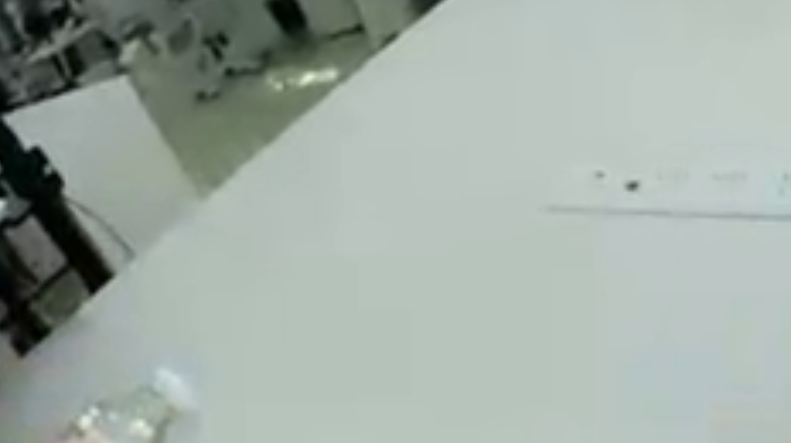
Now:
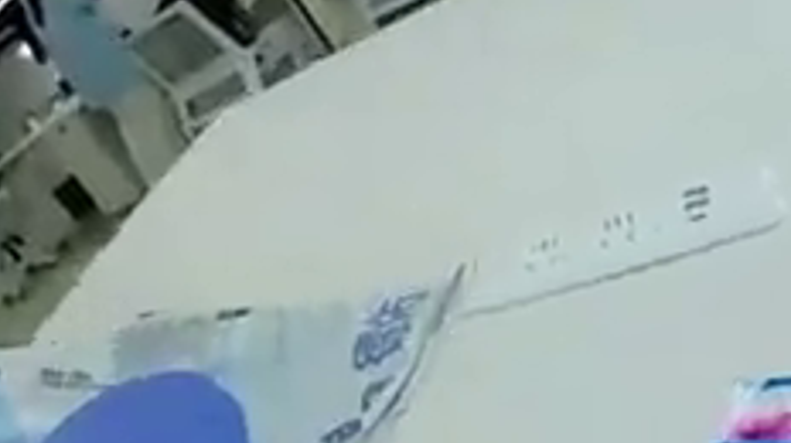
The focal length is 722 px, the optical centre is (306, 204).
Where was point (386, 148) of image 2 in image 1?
[660, 50]
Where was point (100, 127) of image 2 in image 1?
out of view
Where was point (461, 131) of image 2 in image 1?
[732, 56]
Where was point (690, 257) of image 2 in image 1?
out of view
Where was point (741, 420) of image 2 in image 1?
out of view
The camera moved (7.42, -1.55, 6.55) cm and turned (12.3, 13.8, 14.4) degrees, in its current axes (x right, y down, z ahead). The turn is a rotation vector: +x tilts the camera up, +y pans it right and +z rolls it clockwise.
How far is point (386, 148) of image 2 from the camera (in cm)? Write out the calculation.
Same point in image 1: (660, 50)
Lens distortion: too large to triangulate
Estimated depth ≈ 60.4 cm
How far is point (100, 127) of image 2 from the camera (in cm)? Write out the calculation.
Same point in image 1: out of view, so can't triangulate
Estimated depth ≈ 412.3 cm
